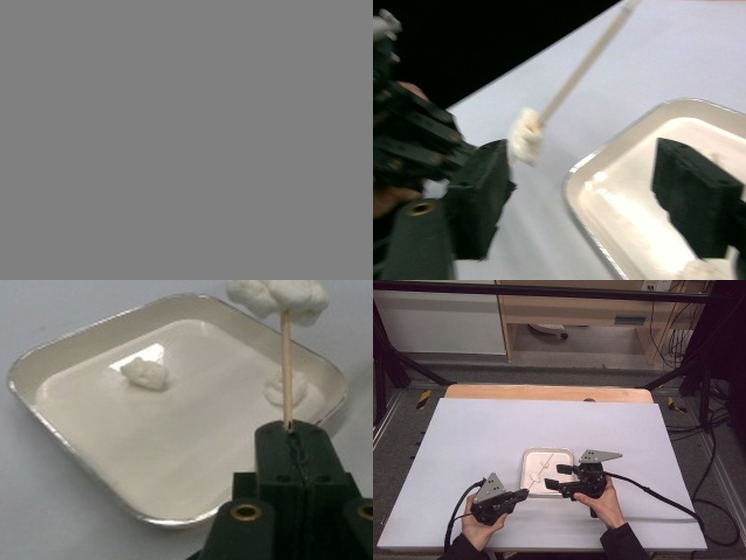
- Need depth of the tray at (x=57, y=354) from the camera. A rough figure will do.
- 24 centimetres
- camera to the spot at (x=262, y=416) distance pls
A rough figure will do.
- 21 centimetres
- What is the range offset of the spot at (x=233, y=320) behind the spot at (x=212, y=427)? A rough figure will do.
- 6 centimetres
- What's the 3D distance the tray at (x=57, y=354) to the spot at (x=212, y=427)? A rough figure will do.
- 10 centimetres
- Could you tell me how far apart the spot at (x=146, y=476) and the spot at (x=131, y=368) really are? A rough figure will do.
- 7 centimetres
